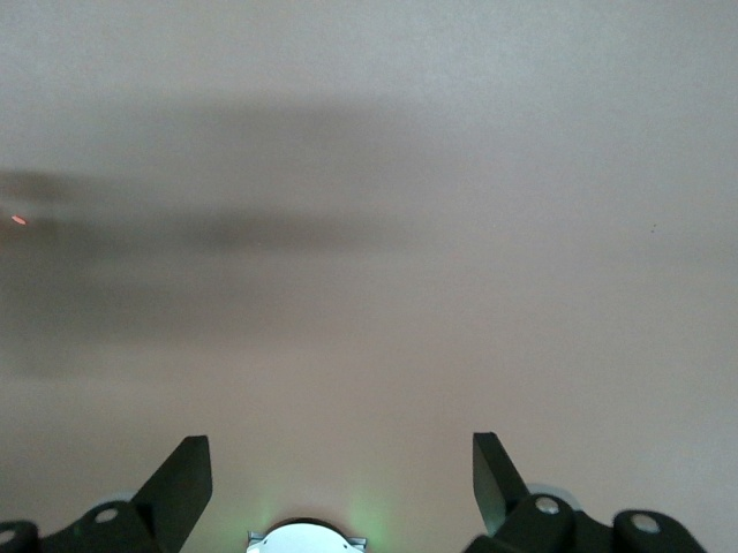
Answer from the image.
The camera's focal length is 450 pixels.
<question>Order the surface at 426,392 and the surface at 70,85 by distance to the camera: which is closest? Use a full sentence.</question>
<answer>Comparing the surface at 426,392 with the surface at 70,85, the nearer to the camera is the surface at 70,85.</answer>
<question>What is the direct line distance between the surface at 426,392 and the surface at 654,487? Use a full sentence.</question>
<answer>The surface at 426,392 and the surface at 654,487 sit about 14.9 inches from each other.</answer>
<question>Of the surface at 700,105 and the surface at 654,487, which has the smaller depth? Use a full sentence.</question>
<answer>Of the surface at 700,105 and the surface at 654,487, the one in front from the camera's view is the surface at 700,105.</answer>
